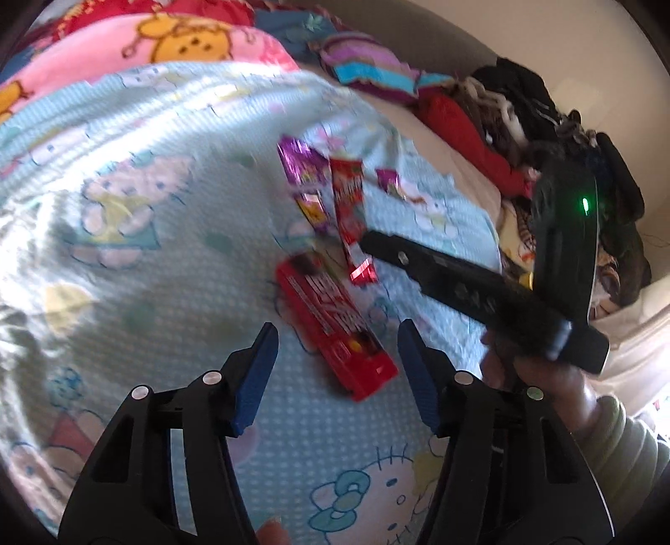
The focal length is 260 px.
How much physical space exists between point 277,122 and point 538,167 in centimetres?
100.5

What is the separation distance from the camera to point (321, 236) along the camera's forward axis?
0.681 ft

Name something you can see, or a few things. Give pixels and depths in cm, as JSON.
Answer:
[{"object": "blue blanket", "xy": [138, 268], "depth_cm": 12.5}]

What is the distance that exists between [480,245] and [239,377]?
15.28 inches

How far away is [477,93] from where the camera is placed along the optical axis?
0.753m

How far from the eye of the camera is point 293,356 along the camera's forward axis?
141mm

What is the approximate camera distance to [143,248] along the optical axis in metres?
0.131

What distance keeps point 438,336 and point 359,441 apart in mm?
116

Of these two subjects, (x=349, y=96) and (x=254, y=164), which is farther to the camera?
(x=349, y=96)

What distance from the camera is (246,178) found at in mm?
207

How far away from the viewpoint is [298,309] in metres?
0.145

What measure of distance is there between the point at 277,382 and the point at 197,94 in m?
0.346

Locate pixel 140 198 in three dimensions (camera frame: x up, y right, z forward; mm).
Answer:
(49, -141, 143)

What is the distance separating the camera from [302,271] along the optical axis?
0.149m

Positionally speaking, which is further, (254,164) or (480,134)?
(480,134)

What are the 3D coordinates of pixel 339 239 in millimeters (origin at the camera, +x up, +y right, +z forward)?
(22, 4, 207)

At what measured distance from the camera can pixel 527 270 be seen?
2.734 ft

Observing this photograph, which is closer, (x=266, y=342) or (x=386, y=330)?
(x=266, y=342)
